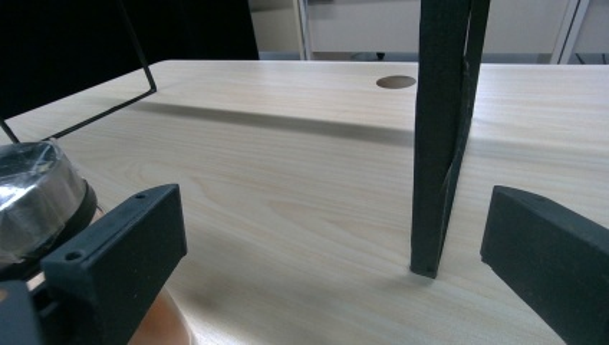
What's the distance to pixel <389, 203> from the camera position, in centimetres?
It's 20.9 centimetres away.
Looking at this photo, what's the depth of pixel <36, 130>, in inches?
Roughly 16.1 inches from the viewpoint.
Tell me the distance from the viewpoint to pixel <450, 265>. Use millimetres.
That's 165 millimetres.
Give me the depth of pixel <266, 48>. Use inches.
Roughly 74.4 inches from the viewpoint.
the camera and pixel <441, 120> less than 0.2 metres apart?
yes
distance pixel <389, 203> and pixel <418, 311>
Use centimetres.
roughly 7.7 centimetres
